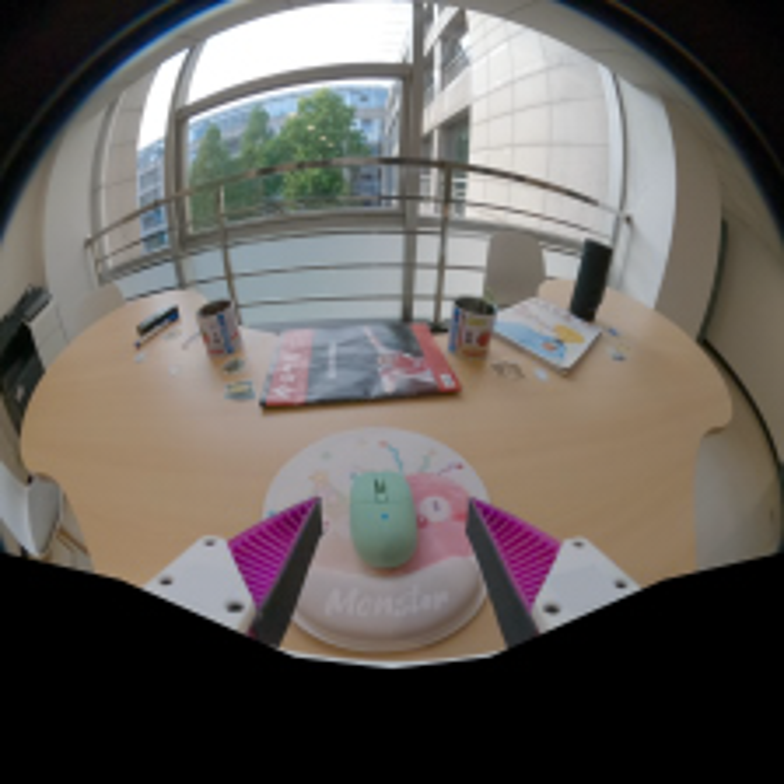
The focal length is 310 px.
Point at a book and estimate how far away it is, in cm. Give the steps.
Pixel: (365, 362)
Edges: (272, 369), (443, 356)
Span in the image = sqrt((443 - 272)**2 + (369 - 356)**2) = 171 px
Real span ~ 27.4 cm
Distance = focal length * real span / span in the image = 310 * 27.4 / 171 = 49.7 cm
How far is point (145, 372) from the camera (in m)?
0.454
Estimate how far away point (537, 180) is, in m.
1.345
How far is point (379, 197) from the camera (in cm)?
148.6
